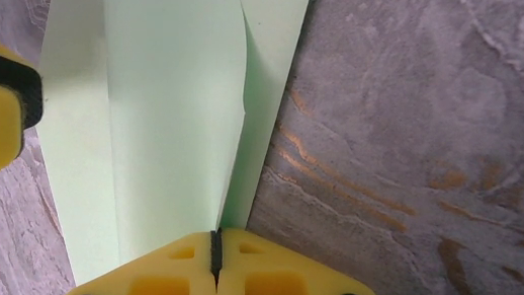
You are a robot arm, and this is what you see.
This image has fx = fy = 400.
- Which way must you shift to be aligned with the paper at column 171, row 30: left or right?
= left
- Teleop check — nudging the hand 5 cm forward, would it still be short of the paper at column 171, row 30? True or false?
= false
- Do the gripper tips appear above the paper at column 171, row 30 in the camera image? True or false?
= false
